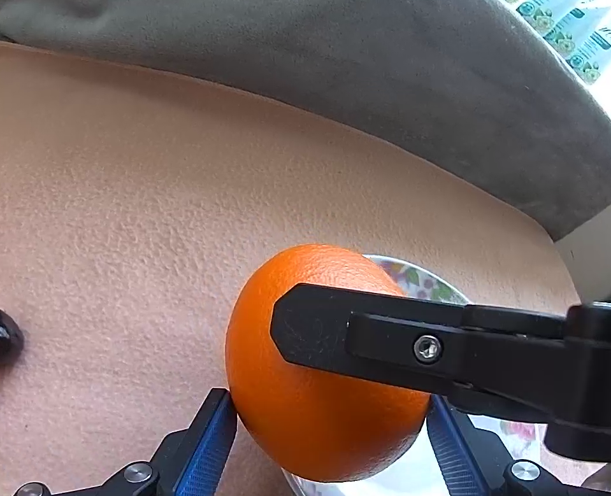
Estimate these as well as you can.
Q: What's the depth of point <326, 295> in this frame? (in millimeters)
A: 85
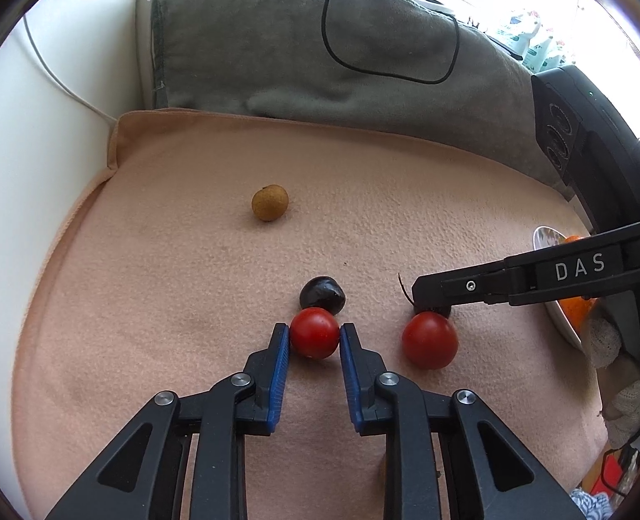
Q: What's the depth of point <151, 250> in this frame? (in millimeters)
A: 145
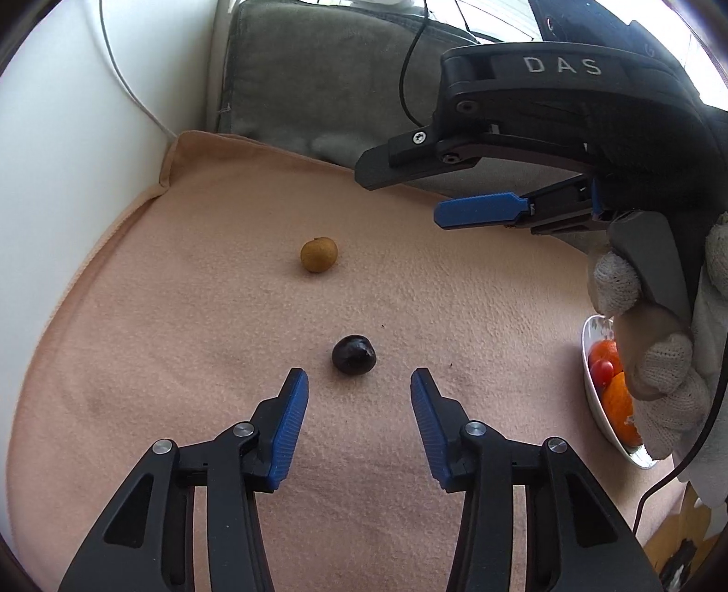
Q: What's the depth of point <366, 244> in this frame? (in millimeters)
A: 236
